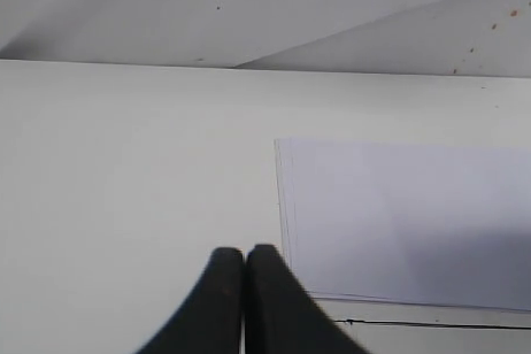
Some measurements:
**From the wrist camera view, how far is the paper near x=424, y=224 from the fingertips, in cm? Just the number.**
36.3

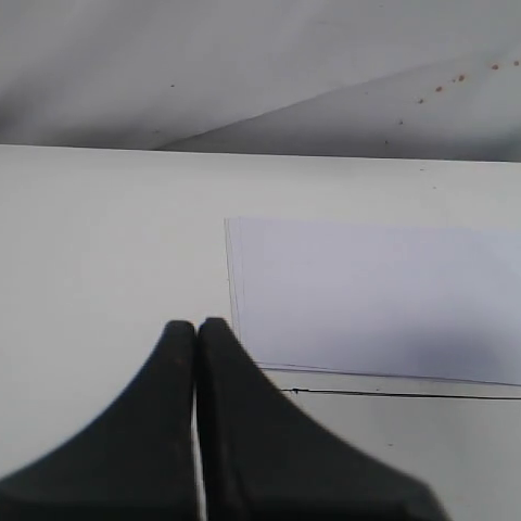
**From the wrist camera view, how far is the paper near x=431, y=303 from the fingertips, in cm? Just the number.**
38.8

